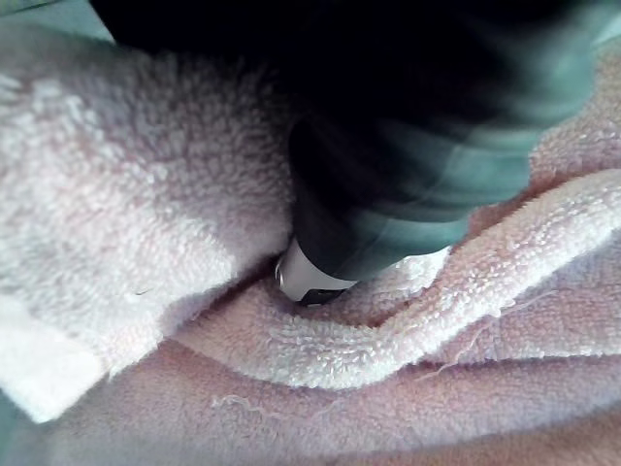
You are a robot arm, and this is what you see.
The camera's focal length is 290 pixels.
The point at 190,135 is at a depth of 8 centimetres.
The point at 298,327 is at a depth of 9 centimetres.
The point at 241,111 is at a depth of 7 centimetres.
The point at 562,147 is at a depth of 8 centimetres.
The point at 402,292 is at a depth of 8 centimetres.
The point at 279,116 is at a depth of 8 centimetres.
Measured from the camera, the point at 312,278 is 7 centimetres away.
